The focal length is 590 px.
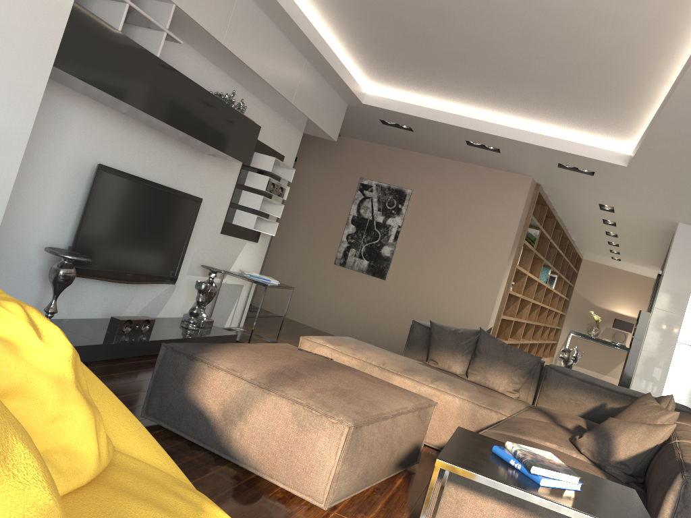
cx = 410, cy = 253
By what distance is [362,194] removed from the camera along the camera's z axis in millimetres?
7584

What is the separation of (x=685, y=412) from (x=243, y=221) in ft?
12.6

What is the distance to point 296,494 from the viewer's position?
240 centimetres

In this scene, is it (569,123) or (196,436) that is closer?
(196,436)

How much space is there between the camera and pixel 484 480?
1.58 m

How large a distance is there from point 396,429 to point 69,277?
1.99m

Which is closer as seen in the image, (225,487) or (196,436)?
(225,487)

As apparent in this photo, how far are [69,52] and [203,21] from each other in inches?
40.0

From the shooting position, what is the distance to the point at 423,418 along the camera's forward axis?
3115 millimetres

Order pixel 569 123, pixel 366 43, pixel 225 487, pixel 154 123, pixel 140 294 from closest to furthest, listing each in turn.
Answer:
pixel 225 487 < pixel 154 123 < pixel 140 294 < pixel 366 43 < pixel 569 123

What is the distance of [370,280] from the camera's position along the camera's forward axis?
292 inches

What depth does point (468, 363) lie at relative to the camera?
4235 mm

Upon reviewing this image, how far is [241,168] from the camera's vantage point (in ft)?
17.1

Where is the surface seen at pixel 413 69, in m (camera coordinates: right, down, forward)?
(0.02, -1.56, 5.03)

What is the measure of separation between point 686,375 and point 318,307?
14.6 ft

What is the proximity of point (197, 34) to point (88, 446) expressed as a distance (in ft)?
10.8

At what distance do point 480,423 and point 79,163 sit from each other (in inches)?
113

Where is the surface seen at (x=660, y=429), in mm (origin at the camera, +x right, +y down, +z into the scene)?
(1135, 805, 2702)

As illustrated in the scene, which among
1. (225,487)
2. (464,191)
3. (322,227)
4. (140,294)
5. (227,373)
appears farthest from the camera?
(322,227)

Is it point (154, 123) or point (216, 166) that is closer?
point (154, 123)

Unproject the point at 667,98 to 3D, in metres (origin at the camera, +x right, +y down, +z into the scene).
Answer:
(1.61, -0.97, 3.72)

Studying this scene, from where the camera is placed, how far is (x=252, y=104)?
201 inches

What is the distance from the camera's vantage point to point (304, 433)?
2.40m
